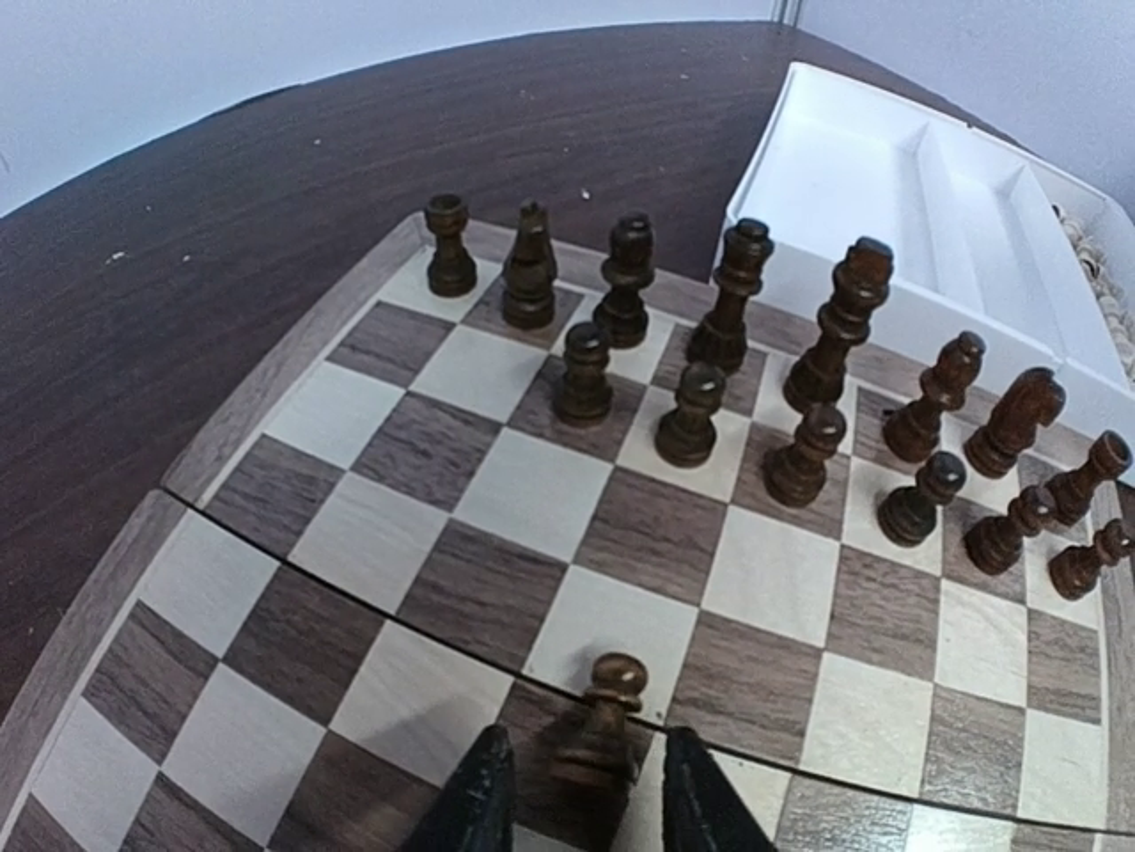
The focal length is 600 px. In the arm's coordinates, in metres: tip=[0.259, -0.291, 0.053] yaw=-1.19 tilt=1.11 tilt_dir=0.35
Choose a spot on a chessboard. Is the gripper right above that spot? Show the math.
Chessboard: pixel (399, 563)
Spot straight below the gripper: (588, 760)
Error right in the picture ≈ -0.042 m
Error up in the picture ≈ 0.043 m
Picture right, in the arm's axes = (cos(yaw), sin(yaw)) = (cos(-1.19), sin(-1.19)) = (0.372, -0.928)
Picture up, in the arm's axes = (-sin(yaw), cos(yaw)) = (0.928, 0.372)
Move = error right × picture right + error up × picture up = -0.042 × (0.372, -0.928) + 0.043 × (0.928, 0.372) = (0.024, 0.055) m
Goal = tip + move = (0.259, -0.291) + (0.024, 0.055) = (0.283, -0.236) m
Length of the move = √(0.024² + 0.055²) = 0.060 m
Lined up (within 0.02 m)? 0.060 ≥ 0.02, so no
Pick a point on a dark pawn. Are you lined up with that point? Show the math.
Dark pawn: pixel (793, 469)
Spot straight below the gripper: (588, 760)
Error right in the picture ≈ 0.050 m
Error up in the picture ≈ 0.066 m
Picture right, in the arm's axes = (cos(yaw), sin(yaw)) = (cos(-1.19), sin(-1.19)) = (0.372, -0.928)
Picture up, in the arm's axes = (-sin(yaw), cos(yaw)) = (0.928, 0.372)
Move = error right × picture right + error up × picture up = 0.050 × (0.372, -0.928) + 0.066 × (0.928, 0.372) = (0.080, -0.022) m
Goal = tip + move = (0.259, -0.291) + (0.080, -0.022) = (0.339, -0.313) m
Length of the move = √(0.080² + (-0.022)²) = 0.083 m
Lined up (within 0.02 m)? 0.083 ≥ 0.02, so no
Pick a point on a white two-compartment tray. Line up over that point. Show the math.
White two-compartment tray: pixel (853, 160)
Spot straight below the gripper: (588, 760)
Error right in the picture ≈ 0.172 m
Error up in the picture ≈ 0.334 m
Picture right, in the arm's axes = (cos(yaw), sin(yaw)) = (cos(-1.19), sin(-1.19)) = (0.372, -0.928)
Picture up, in the arm's axes = (-sin(yaw), cos(yaw)) = (0.928, 0.372)
Move = error right × picture right + error up × picture up = 0.172 × (0.372, -0.928) + 0.334 × (0.928, 0.372) = (0.374, -0.035) m
Goal = tip + move = (0.259, -0.291) + (0.374, -0.035) = (0.633, -0.326) m
Length of the move = √(0.374² + (-0.035)²) = 0.376 m
Already lined up (within 0.02 m)? 0.376 ≥ 0.02, so no
